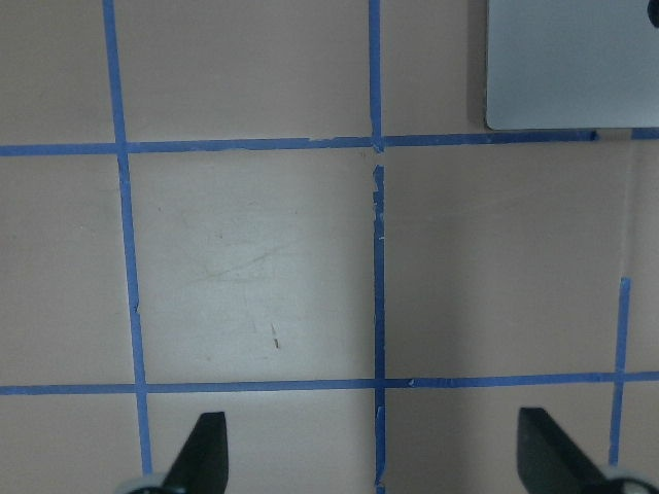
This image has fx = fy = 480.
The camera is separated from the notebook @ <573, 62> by 42.8 cm.
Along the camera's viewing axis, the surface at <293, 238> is 46.1 cm out.
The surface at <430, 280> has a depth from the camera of 46.7 cm.
